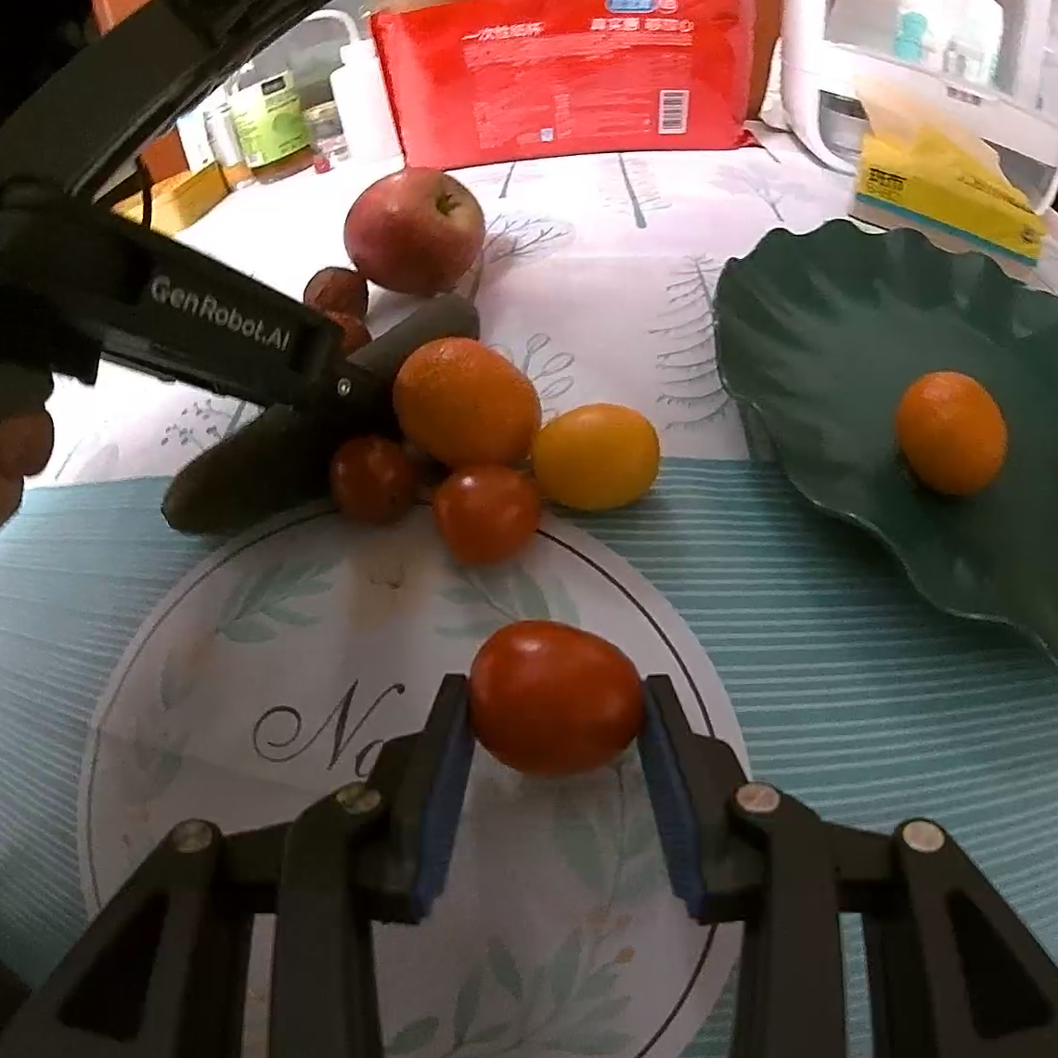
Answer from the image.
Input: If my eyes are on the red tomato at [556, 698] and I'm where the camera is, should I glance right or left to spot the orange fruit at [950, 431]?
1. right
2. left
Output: 1
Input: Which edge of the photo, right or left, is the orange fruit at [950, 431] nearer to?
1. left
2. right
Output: 2
